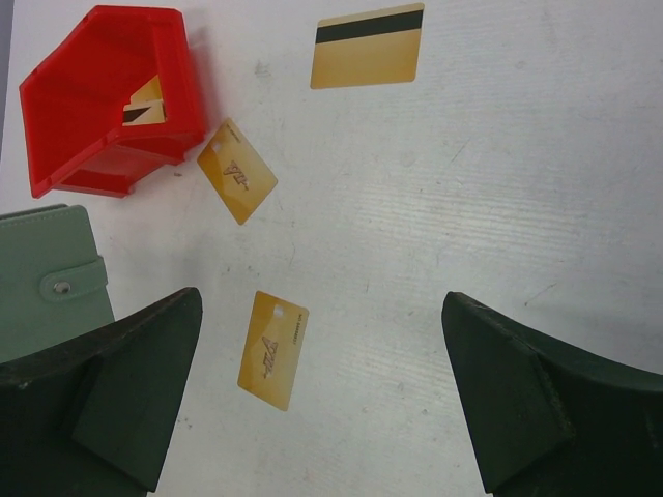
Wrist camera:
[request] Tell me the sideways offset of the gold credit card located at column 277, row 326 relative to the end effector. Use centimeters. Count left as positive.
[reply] 3.9
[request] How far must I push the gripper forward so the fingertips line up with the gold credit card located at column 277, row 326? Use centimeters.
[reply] 8.1
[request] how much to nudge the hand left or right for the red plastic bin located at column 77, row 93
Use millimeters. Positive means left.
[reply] 255
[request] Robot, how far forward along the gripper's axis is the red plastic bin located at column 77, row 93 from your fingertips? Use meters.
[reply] 0.304
